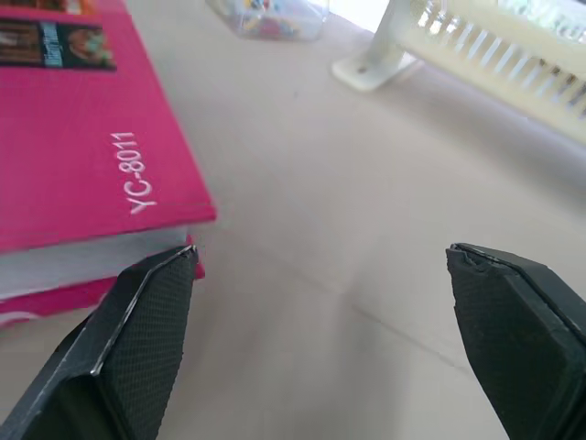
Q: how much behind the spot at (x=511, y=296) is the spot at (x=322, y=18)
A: roughly 0.29 m
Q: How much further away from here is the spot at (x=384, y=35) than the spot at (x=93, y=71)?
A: roughly 0.17 m
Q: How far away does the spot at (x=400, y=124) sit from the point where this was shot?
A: roughly 0.28 m
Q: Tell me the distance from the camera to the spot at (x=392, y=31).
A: roughly 0.29 m
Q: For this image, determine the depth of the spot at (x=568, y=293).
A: roughly 0.07 m
